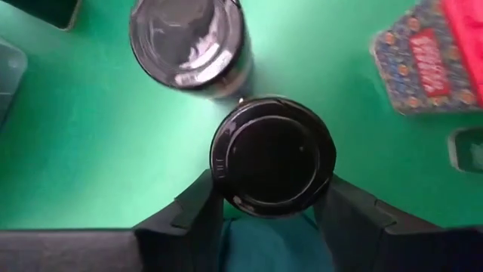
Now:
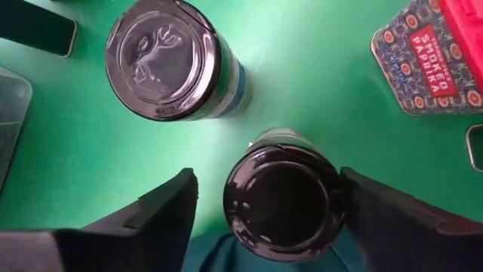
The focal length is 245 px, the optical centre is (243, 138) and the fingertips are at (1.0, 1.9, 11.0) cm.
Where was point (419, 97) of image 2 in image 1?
[413, 96]
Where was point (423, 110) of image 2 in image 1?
[415, 109]
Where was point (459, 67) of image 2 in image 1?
[456, 68]
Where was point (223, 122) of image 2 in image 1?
[221, 107]
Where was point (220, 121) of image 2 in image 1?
[219, 106]
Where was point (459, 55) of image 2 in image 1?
[457, 57]
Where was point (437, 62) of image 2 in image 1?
[434, 63]
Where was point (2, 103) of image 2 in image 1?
out of view
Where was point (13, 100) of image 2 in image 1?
[5, 70]
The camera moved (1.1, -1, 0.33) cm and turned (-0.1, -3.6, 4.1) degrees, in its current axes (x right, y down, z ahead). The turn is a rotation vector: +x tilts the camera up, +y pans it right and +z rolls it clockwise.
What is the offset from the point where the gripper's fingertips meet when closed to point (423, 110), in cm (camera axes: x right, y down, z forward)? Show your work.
Same point in image 1: (415, 109)
Lens distortion: small
With the camera's turn undone = (415, 109) rotated by (0.1, 3.6, -4.1) degrees = (436, 94)
Shift in y = 94 - 110 = -16 px
Pixels from centre = 94 - 138 = -44 px
Depth = (focal length × move down - pixels from centre × move ahead) / shift = (245 × (-1) - (-44) × 0.33) / (-16) = (-245 - (-14.52)) / (-16) = -230.48 / (-16) = 14.4 cm
Right of the camera = (x - centre x) × depth / focal length = (423 - 243) × 14.4 / 245 = 10.6 cm
Down from the camera = (y - centre y) × depth / focal length = (110 - 138) × 14.4 / 245 = -1.6 cm
From the fingertips = (right, down, depth) - fingertips = (10.6, -1.6, 14.4) - (1.0, 1.9, 11.0) = (9.6, -3.5, 3.4) cm
Between the fingers? no
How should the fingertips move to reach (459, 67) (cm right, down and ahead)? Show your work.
Same point in image 1: (456, 68)
Lens distortion: small
With the camera's turn undone = (456, 68) rotated by (0.1, 3.6, -4.1) degrees = (479, 47)
Shift in x = 479 - 459 = 20 px
Pixels from centre = 479 - 243 = 236 px
Depth = (focal length × move right - pixels from centre × move ahead) / shift = (245 × 1.1 - 236 × 0.33) / 20 = (269.5 - 77.88) / 20 = 191.62 / 20 = 9.6 cm
Right of the camera = (x - centre x) × depth / focal length = (459 - 243) × 9.6 / 245 = 8.5 cm
Down from the camera = (y - centre y) × depth / focal length = (67 - 138) × 9.6 / 245 = -2.8 cm
From the fingertips = (right, down, depth) - fingertips = (8.5, -2.8, 9.6) - (1.0, 1.9, 11.0) = (7.5, -4.7, -1.4) cm
Between the fingers? no
